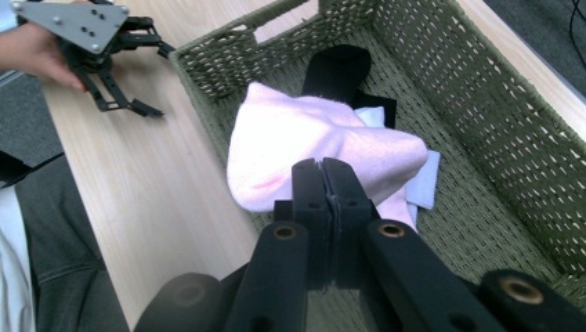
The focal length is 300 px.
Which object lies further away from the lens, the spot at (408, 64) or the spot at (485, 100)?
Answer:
spot at (408, 64)
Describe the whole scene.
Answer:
A green woven basket on a light wood surface holds a pale pink cloth item, with black and light blue fabric items around and beneath it. Black gripper fingers reach in from the bottom of the view. At the upper left, a hand is next to another black and grey gripper-like device.
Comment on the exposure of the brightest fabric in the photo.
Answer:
Slightly overexposed, with washed-out detail.
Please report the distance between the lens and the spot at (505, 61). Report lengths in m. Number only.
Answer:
0.259
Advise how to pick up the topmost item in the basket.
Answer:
Pinch a raised fold of the soft fabric and lift slowly so the items underneath aren't dragged along.
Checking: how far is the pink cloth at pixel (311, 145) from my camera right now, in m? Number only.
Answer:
0.140
